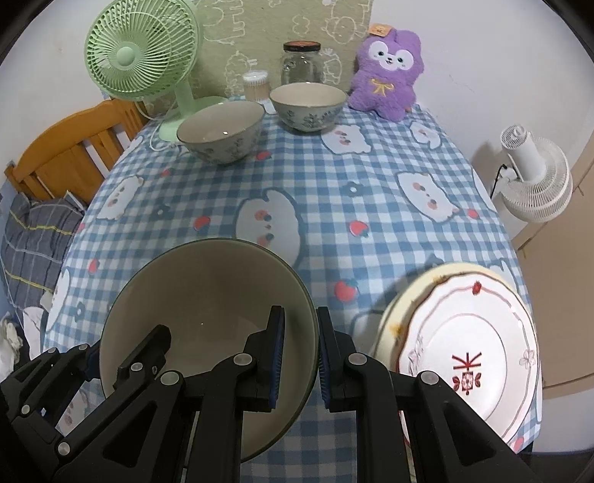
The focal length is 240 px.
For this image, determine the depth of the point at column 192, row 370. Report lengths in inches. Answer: 5in
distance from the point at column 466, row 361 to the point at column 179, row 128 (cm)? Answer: 44cm
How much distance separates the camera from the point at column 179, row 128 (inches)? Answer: 11in
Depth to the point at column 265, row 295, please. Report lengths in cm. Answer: 13cm
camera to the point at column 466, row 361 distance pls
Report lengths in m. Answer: 0.15m
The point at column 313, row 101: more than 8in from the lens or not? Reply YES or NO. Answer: YES
